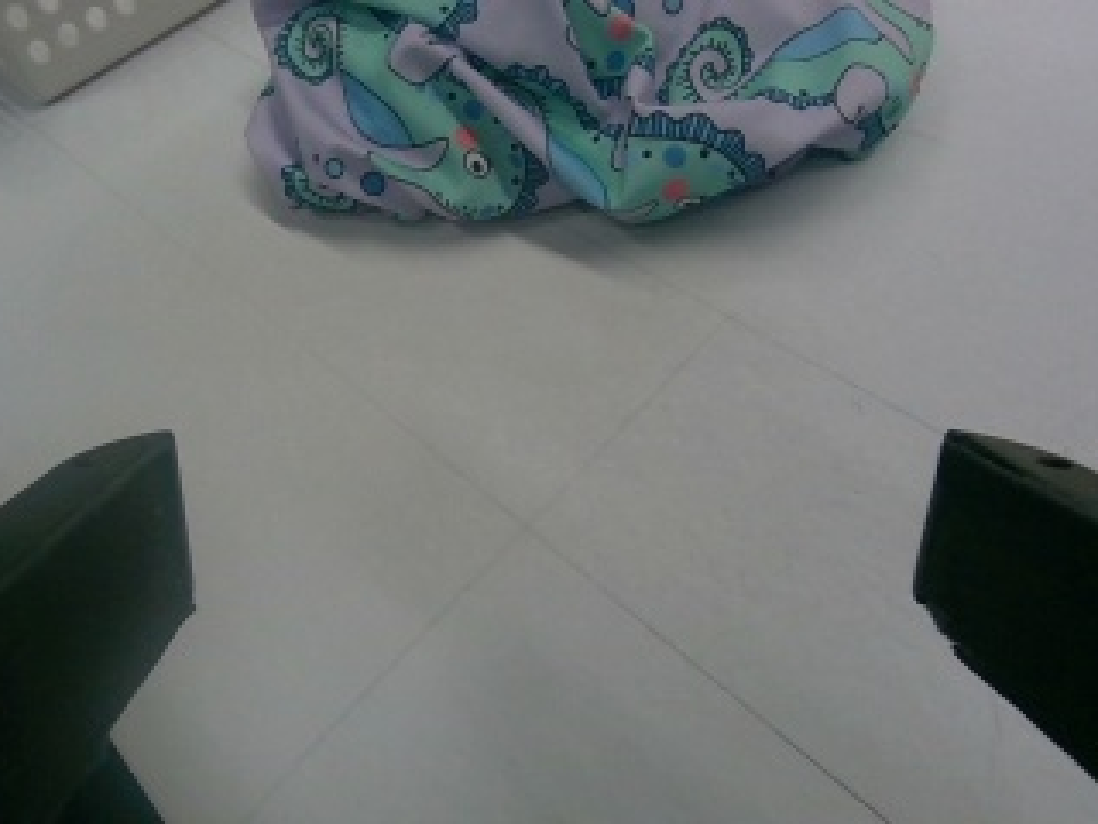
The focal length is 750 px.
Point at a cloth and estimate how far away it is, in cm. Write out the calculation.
Position in the image: (581, 104)
Endpoints: (255, 111), (907, 111)
Size in pixels = 907 - 255 = 652 px
Physical size ≈ 22.8 cm
Distance = focal length × physical size / size in pixels = 750 × 22.8 / 652 = 26.2 cm
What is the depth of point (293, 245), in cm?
27.0
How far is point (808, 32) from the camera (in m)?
0.236
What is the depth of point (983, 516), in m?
0.084
